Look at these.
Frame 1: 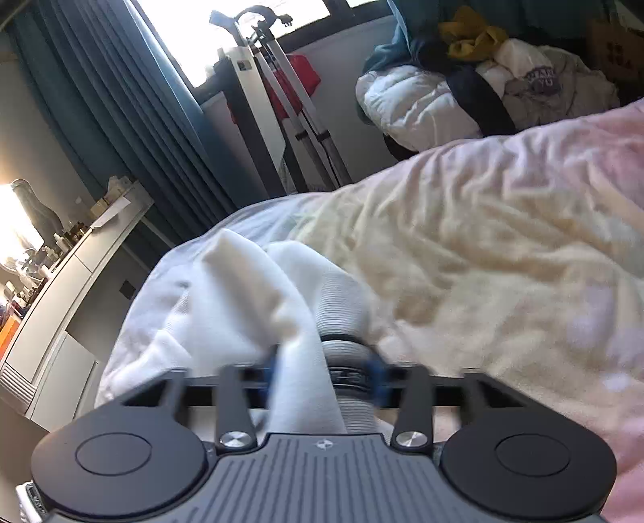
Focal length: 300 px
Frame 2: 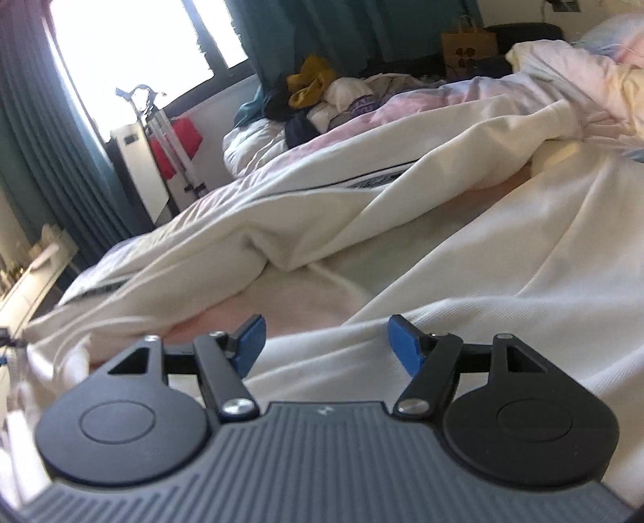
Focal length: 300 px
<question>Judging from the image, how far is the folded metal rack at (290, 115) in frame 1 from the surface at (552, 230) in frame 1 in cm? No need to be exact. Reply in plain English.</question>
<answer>distance from the folded metal rack at (290, 115) in frame 1 to the surface at (552, 230) in frame 1 is roughly 101 cm</answer>
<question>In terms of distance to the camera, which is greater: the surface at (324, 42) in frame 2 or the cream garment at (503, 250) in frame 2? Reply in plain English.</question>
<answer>Of the pair the surface at (324, 42) in frame 2 and the cream garment at (503, 250) in frame 2, the one farther out is the surface at (324, 42) in frame 2.</answer>
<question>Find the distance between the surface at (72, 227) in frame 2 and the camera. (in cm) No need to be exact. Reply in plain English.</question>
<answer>In camera coordinates, the surface at (72, 227) in frame 2 has a depth of 127 cm.</answer>
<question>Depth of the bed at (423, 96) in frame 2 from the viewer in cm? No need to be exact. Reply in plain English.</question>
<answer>The bed at (423, 96) in frame 2 has a depth from the camera of 47 cm.</answer>
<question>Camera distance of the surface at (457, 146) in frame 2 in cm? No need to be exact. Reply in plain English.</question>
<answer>The surface at (457, 146) in frame 2 is at a depth of 23 cm.</answer>
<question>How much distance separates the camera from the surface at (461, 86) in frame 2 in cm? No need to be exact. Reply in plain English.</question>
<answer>The z-distance from the camera to the surface at (461, 86) in frame 2 is 46 cm.</answer>
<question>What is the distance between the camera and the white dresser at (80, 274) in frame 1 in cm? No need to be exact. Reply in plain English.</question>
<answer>The white dresser at (80, 274) in frame 1 sits 86 cm from the camera.</answer>
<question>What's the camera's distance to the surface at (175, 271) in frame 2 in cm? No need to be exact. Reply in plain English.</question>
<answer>The photo places the surface at (175, 271) in frame 2 at a depth of 28 cm.</answer>
